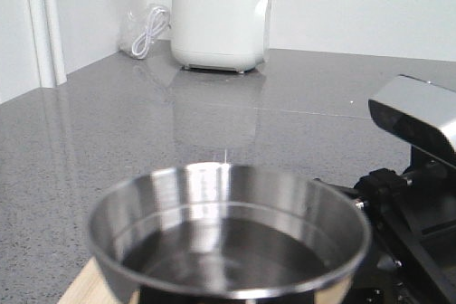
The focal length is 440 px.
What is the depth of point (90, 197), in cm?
44.8
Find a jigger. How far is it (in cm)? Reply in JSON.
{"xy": [230, 261], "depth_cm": 9.5}
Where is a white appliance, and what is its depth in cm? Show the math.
Position in the image: (215, 33)
Endpoints: (171, 36), (268, 36)
Span in pixels = 268 - 171 = 97 px
Actual span ≈ 20.4 cm
Depth = focal length · actual span / span in pixels = 440 · 20.4 / 97 = 92.5 cm
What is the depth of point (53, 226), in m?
0.40
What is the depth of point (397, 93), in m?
0.24
